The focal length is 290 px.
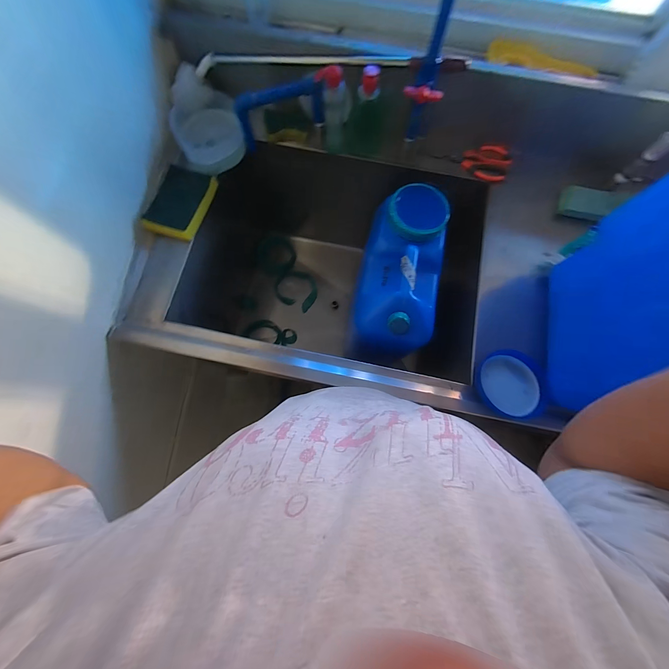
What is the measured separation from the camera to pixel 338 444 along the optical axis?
0.25 metres

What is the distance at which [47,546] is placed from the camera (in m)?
0.19

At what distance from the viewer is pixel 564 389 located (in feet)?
1.61

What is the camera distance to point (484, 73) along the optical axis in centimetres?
52.5

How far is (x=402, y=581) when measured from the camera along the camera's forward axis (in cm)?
15.4

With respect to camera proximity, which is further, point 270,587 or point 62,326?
point 62,326

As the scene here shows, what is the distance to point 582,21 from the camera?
517 mm

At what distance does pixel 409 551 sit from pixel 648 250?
485 millimetres

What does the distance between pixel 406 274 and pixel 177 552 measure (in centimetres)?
49.6

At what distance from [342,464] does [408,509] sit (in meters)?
0.06

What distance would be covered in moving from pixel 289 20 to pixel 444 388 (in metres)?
0.79

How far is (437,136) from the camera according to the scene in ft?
2.05

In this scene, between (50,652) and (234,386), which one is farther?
(234,386)

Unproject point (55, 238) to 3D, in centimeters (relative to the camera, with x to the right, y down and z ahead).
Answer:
(-40.7, -14.1, 42.2)

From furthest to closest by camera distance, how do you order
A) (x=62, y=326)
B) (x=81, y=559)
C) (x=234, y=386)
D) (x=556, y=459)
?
(x=234, y=386) > (x=62, y=326) > (x=556, y=459) > (x=81, y=559)

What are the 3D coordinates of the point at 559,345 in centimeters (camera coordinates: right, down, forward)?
(39.4, 1.9, 50.7)

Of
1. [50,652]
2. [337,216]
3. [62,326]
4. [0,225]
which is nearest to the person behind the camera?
[50,652]

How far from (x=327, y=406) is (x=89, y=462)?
529mm

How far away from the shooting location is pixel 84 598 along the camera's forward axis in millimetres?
160

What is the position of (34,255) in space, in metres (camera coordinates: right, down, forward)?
(-0.409, -0.109, 0.395)

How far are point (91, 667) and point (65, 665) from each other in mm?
15

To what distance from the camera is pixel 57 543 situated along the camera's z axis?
0.19 metres

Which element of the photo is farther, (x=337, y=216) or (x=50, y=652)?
(x=337, y=216)
